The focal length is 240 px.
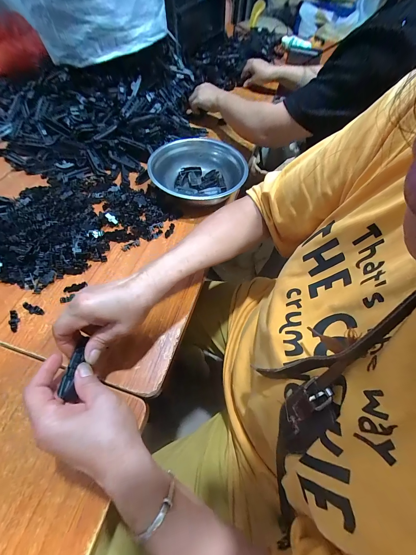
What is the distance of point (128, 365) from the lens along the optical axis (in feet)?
1.12

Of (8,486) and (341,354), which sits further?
(8,486)

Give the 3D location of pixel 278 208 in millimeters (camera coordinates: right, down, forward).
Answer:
(96, -94, 330)

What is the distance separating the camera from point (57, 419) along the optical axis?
0.698ft

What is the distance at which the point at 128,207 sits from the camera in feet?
1.61

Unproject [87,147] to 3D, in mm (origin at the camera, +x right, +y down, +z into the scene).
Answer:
(-280, -302, 559)

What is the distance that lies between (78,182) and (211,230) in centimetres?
37.5

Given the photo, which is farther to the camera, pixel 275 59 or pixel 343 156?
pixel 275 59

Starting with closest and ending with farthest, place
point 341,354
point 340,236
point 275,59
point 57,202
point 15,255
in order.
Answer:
1. point 341,354
2. point 340,236
3. point 15,255
4. point 57,202
5. point 275,59

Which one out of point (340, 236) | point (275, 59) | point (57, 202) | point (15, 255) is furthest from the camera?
point (275, 59)

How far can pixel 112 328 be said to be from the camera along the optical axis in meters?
0.28

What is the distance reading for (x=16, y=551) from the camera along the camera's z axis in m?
0.24

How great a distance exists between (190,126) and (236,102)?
141 millimetres

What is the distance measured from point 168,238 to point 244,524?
445mm

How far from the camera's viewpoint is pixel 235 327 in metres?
0.46

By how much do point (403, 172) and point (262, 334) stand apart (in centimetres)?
22.1

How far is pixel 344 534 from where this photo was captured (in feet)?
0.53

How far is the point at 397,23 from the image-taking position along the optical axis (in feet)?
1.25

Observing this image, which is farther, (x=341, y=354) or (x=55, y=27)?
(x=55, y=27)

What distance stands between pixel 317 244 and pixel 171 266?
0.17 meters

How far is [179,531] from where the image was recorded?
202mm

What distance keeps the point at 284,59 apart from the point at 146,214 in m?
1.16

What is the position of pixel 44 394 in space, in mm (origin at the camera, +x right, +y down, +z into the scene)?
(-157, 112, 230)
